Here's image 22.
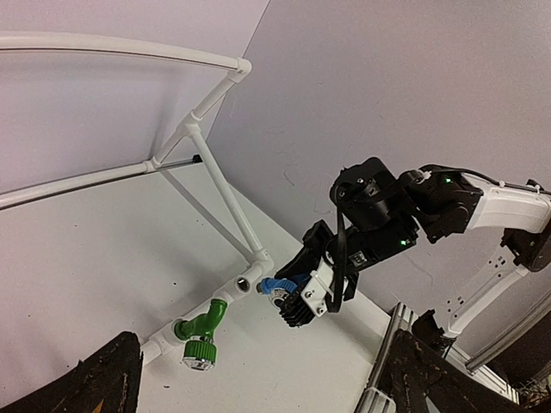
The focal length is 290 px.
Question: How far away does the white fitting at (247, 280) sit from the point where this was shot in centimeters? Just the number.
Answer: 49.9

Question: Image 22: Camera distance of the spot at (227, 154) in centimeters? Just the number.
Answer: 88.2

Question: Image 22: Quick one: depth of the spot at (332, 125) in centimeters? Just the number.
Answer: 69.5

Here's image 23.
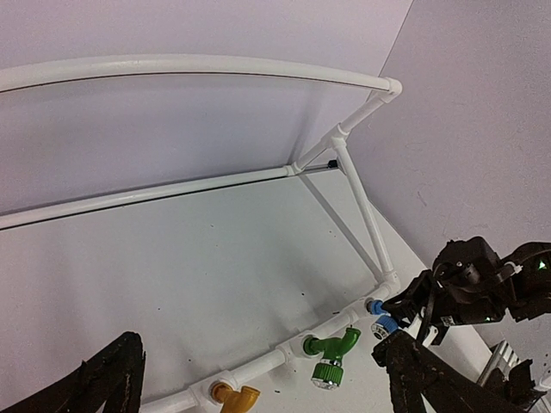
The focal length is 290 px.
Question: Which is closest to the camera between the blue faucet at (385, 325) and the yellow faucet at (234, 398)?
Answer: yellow faucet

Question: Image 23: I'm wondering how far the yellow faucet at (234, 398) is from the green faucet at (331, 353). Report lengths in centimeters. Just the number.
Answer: 13.9

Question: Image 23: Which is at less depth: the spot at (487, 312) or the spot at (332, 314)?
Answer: spot at (487, 312)

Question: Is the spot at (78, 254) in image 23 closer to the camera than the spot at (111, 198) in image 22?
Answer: yes

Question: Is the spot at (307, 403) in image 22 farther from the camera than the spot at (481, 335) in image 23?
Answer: no

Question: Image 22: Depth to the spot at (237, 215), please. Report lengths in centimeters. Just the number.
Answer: 62.0

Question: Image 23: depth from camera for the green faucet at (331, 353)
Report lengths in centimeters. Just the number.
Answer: 33.4

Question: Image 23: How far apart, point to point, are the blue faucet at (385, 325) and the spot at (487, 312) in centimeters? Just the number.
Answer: 16.8

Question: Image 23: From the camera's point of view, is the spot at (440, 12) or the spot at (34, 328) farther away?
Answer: spot at (440, 12)

